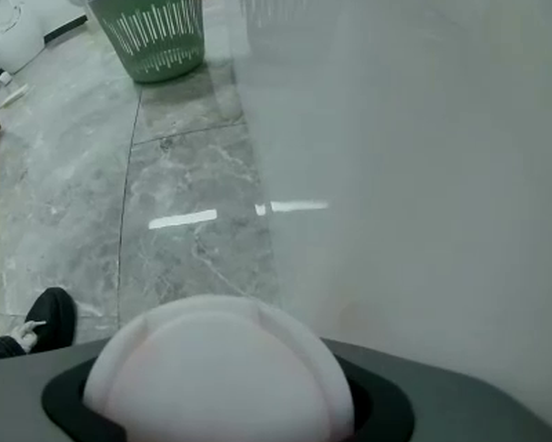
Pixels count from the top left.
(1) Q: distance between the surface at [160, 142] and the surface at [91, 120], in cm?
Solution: 30.7 centimeters
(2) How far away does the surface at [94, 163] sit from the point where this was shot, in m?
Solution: 0.383 meters
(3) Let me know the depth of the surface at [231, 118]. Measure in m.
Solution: 0.474 meters
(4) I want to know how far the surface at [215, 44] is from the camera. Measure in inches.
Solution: 25.8 inches
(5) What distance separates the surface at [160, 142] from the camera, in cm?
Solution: 42.4 centimeters
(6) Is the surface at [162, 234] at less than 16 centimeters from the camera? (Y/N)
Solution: N
